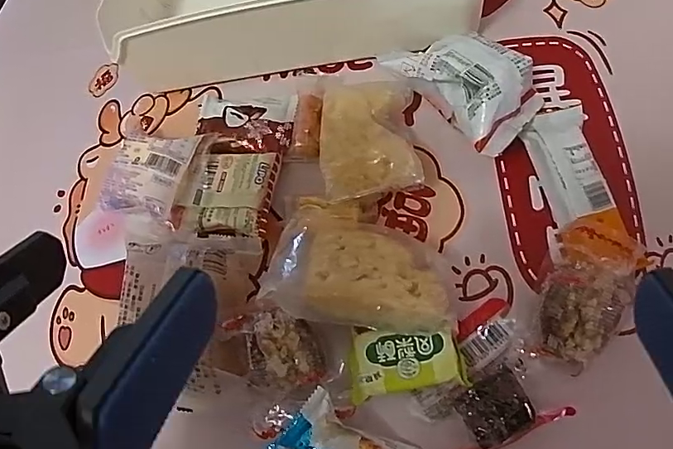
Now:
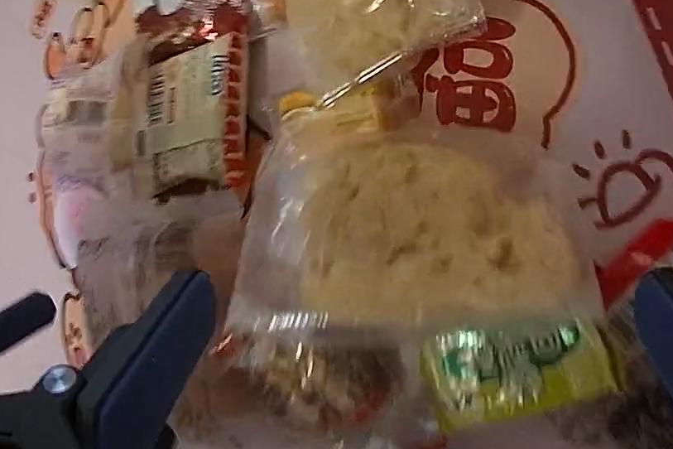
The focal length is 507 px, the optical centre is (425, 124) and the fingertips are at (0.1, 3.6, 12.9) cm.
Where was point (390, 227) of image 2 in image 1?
[359, 265]
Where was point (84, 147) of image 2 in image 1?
[156, 185]
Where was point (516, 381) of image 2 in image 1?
[405, 366]
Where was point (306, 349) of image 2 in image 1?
[292, 326]
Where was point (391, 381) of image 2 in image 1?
[327, 368]
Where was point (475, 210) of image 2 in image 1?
[401, 267]
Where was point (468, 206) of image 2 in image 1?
[398, 265]
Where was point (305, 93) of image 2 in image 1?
[317, 197]
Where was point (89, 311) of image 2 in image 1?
[130, 287]
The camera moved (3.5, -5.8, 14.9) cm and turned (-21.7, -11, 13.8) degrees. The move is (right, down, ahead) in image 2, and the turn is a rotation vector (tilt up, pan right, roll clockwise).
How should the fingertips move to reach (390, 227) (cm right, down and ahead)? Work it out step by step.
In image 1: (359, 265)
Lens distortion: small
Without the rotation = (359, 265) rotated by (21.7, 11, -13.8) degrees = (469, 70)
Parallax in y = 70 - 227 = -157 px
Pixels from centre = 70 - 124 = -54 px
Depth = (focal length * move down - pixels from centre * move ahead) / parallax = (507 * (-5.8) - (-54) * 14.9) / (-157) = (-2940.6 - (-804.6)) / (-157) = -2136 / (-157) = 13.6 cm
Right of the camera = (x - centre x) * depth / focal length = (390 - 425) * 13.6 / 507 = -0.9 cm
Down from the camera = (y - centre y) * depth / focal length = (227 - 124) * 13.6 / 507 = 2.8 cm
From the fingertips = (right, down, depth) - fingertips = (-0.9, 2.8, 13.6) - (0.1, 3.6, 12.9) = (-1.0, -0.8, 0.7) cm
Between the fingers? maybe
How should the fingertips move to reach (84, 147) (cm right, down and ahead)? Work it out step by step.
In image 1: (156, 185)
Lens distortion: too large to triangulate
Depth by eye ≈ 19.5 cm
Right of the camera ≈ -15.7 cm
Down from the camera ≈ 1.0 cm
From the fingertips = (right, down, depth) - fingertips = (-15.7, 1.0, 19.5) - (0.1, 3.6, 12.9) = (-15.8, -2.6, 6.6) cm
Between the fingers? no
